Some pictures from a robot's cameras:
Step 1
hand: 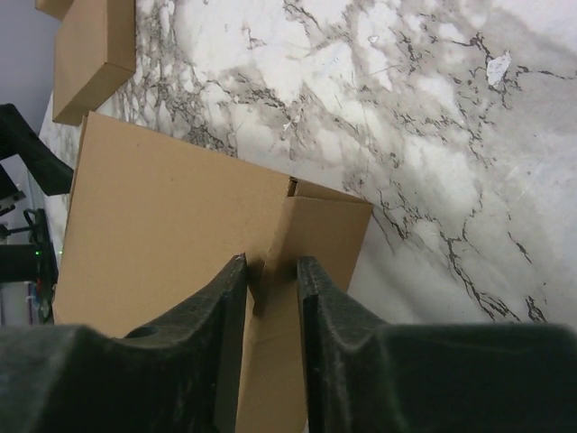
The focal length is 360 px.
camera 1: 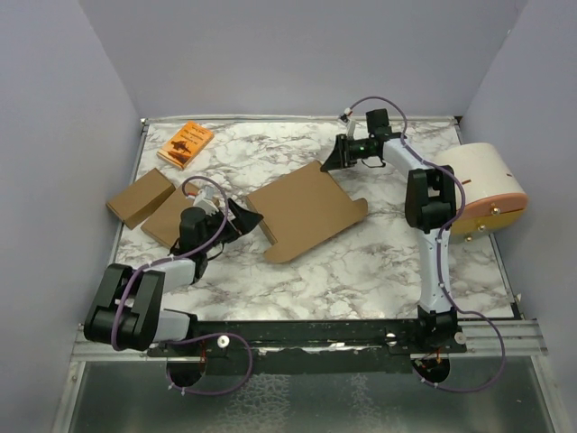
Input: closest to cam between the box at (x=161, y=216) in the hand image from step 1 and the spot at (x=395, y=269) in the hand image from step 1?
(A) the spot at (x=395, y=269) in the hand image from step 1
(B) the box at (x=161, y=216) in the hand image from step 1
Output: A
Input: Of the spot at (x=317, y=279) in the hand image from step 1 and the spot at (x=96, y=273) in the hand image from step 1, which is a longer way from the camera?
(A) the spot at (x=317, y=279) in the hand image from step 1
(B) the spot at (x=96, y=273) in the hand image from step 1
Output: B
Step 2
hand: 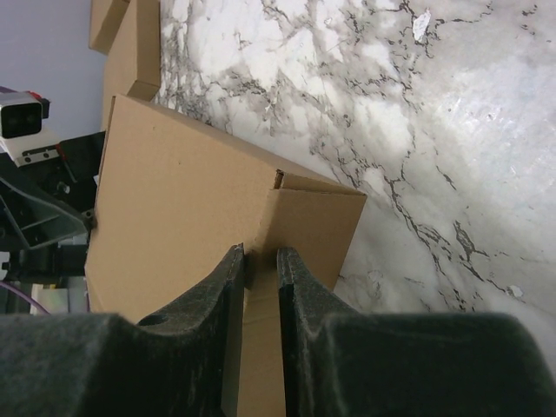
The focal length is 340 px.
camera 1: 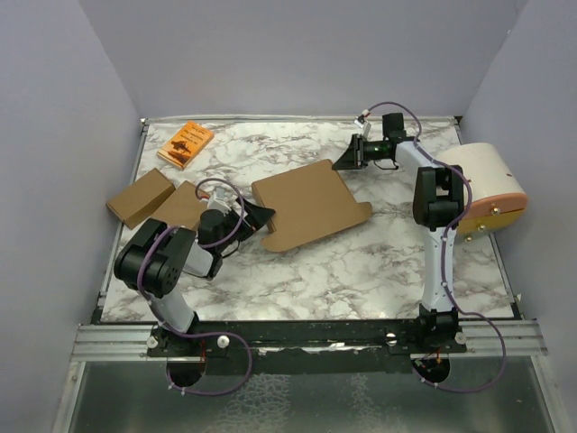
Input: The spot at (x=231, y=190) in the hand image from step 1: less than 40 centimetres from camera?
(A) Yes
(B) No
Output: A
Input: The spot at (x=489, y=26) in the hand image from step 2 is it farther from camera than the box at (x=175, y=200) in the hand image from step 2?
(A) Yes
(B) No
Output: B
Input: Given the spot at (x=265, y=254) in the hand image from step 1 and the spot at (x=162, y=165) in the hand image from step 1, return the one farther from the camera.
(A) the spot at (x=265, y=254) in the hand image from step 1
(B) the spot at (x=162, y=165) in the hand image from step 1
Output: B
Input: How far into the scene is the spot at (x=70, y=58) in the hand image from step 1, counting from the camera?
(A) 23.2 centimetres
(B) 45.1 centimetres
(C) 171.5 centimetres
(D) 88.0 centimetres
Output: B
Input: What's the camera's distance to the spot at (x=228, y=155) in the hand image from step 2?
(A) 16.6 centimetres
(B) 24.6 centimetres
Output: A
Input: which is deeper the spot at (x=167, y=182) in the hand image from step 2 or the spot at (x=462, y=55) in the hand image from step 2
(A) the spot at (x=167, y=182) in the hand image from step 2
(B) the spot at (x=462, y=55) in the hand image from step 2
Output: A
